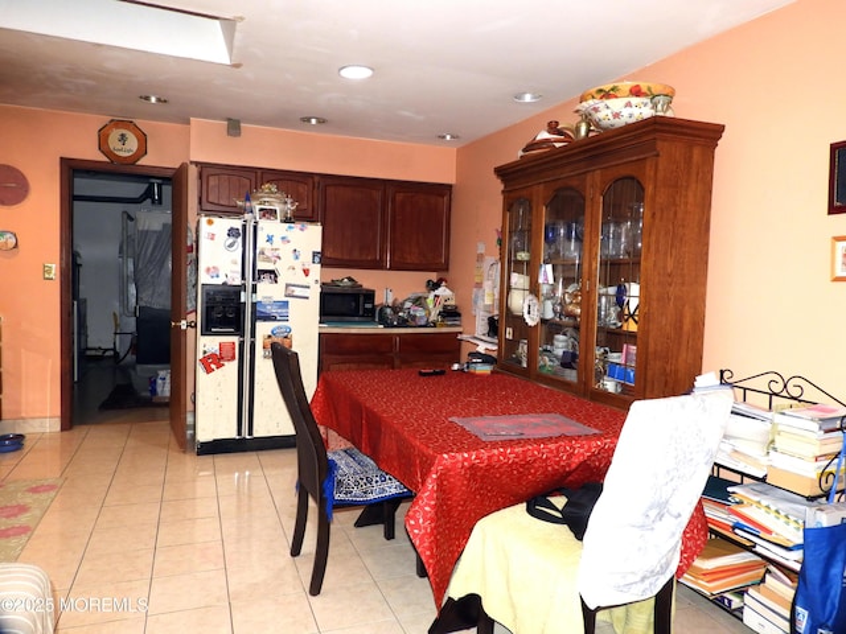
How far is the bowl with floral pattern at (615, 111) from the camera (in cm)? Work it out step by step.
Edges: (579, 115), (654, 109)
Real span ≈ 33.6 cm
Span in the image = √((654 − 579)² + (115 − 109)²) = 75 px
Focal length ≈ 610 px
Distance = focal length × real span ÷ span in the image = 610 × 33.6 ÷ 75 = 273.3 cm
